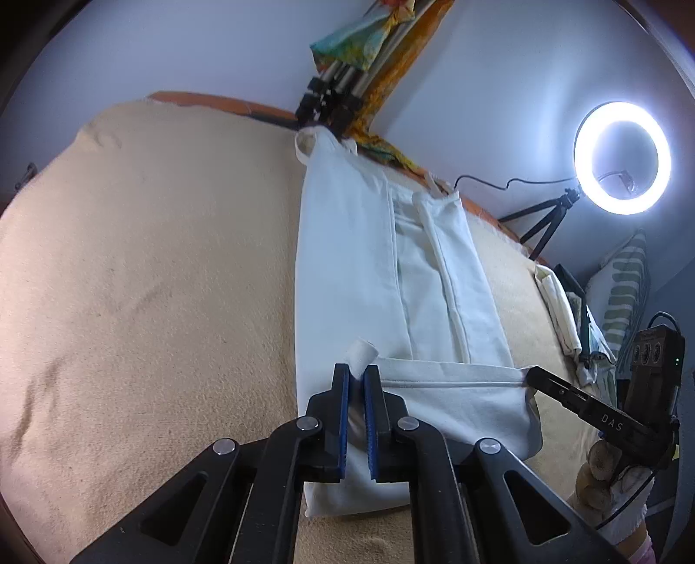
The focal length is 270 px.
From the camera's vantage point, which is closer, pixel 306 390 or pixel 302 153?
pixel 306 390

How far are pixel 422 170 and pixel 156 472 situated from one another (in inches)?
20.17

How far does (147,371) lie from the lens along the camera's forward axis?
100mm

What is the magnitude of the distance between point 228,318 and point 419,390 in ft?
0.383

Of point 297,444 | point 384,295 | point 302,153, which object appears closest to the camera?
point 297,444

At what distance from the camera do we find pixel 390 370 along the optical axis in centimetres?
14.9

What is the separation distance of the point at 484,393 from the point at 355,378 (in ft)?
0.328

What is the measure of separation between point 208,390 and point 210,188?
0.151 metres

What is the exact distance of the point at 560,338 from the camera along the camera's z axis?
0.359m

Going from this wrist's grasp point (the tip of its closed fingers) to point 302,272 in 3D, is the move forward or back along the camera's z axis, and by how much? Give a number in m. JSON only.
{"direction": "forward", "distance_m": 0.041}

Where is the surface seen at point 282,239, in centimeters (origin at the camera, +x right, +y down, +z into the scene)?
(-4.8, -4.3, 18.3)

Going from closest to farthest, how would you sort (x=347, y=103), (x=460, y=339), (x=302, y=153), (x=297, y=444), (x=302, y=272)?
(x=297, y=444), (x=302, y=272), (x=460, y=339), (x=302, y=153), (x=347, y=103)

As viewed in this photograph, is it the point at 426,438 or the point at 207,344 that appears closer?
the point at 426,438

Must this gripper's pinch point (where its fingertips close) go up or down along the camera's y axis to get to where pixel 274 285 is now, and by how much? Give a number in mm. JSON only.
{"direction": "up", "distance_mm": 44}

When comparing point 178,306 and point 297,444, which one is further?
point 178,306

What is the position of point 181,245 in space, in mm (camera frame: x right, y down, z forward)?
(-107, -34, 142)

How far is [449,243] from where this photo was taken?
279 mm

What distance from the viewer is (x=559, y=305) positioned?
0.371 meters

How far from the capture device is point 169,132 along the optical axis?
184 mm

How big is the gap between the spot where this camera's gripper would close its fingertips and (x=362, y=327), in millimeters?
43

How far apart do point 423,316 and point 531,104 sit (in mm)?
443

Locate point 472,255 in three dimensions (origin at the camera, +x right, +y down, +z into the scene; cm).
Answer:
(14.3, -5.2, 28.8)

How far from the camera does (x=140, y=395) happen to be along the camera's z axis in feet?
0.303

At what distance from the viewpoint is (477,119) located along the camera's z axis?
13.27 inches

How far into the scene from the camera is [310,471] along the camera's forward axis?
0.062 metres

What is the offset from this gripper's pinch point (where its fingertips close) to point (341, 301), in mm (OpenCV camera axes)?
(-6, -33, 42)

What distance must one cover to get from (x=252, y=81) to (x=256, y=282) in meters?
0.348
